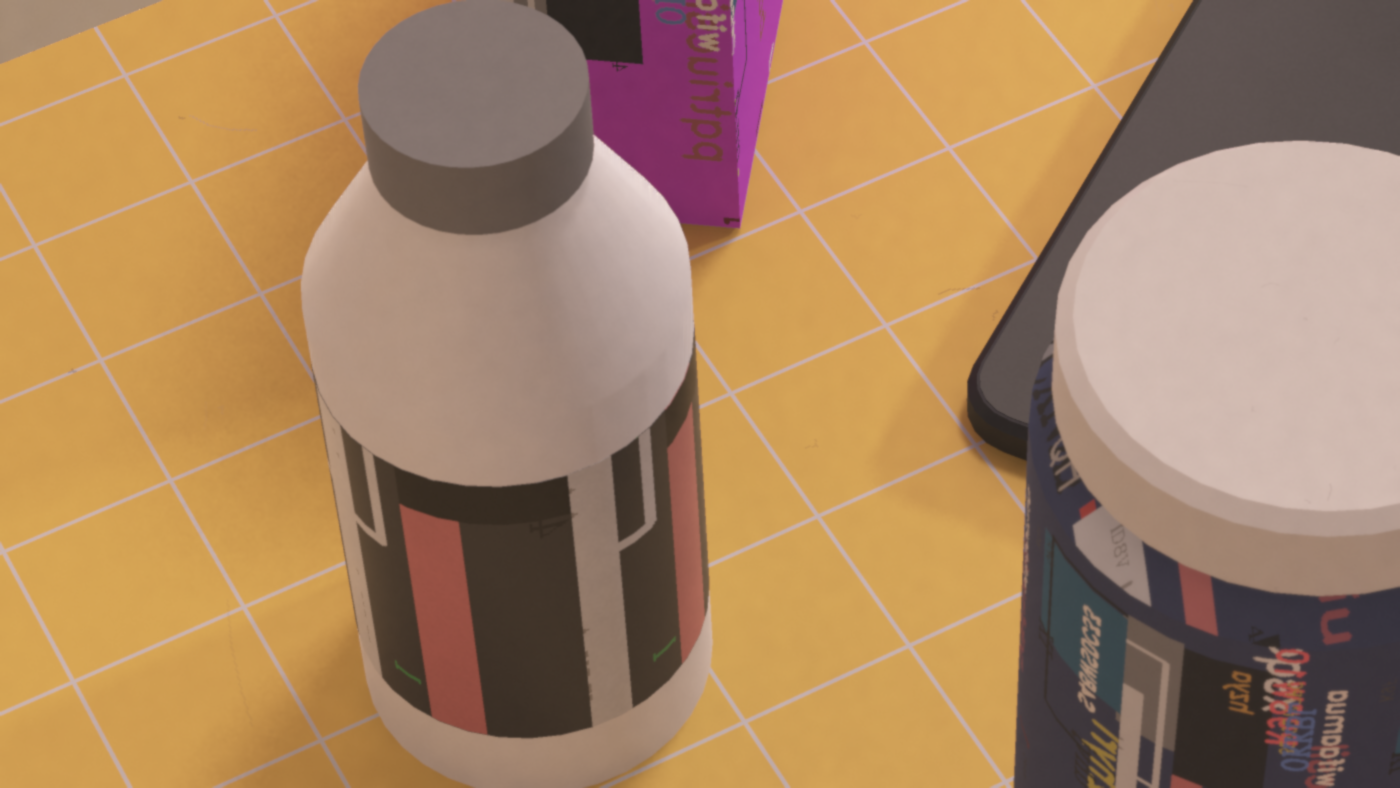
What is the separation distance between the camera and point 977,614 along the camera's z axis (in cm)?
62.8

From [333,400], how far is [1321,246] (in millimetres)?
149

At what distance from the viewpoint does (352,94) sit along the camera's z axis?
2.304 feet

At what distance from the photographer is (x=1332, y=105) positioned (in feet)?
2.23

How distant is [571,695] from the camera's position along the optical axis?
0.59 meters

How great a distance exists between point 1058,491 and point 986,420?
0.551 feet

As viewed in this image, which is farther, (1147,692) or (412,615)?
(412,615)

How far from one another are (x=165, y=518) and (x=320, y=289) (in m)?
0.10

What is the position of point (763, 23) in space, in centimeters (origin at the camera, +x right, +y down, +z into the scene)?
(1.1, -6.2, 68.5)

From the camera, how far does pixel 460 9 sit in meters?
0.54

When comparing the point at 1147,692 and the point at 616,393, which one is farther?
the point at 616,393

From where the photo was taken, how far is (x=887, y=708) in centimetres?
61.7

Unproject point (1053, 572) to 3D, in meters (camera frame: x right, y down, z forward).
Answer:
(0.042, 0.021, 0.483)

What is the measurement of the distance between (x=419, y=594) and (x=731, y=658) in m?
0.07

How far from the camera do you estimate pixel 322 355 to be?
21.68 inches

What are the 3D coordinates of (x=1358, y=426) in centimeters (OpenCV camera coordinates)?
(7.4, 0.4, 45.6)

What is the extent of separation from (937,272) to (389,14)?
0.369ft

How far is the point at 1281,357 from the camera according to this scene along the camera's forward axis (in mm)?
463

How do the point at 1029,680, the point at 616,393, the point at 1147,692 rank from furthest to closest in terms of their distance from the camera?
the point at 616,393 → the point at 1029,680 → the point at 1147,692

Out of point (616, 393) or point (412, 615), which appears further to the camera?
point (412, 615)

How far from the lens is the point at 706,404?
25.83 inches

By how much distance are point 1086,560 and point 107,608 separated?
0.21m

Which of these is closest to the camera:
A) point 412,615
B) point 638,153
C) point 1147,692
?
point 1147,692
